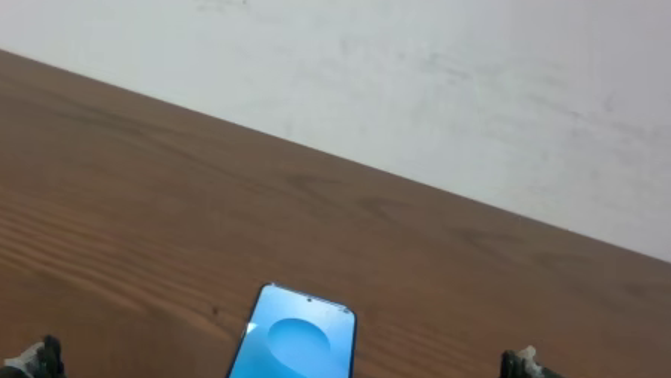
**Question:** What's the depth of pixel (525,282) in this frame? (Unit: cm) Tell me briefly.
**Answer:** The depth of pixel (525,282) is 50.2 cm.

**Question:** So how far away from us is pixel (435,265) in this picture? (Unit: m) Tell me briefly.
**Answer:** The camera sees pixel (435,265) at a depth of 0.472 m.

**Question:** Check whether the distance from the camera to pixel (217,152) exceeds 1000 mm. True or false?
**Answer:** False.

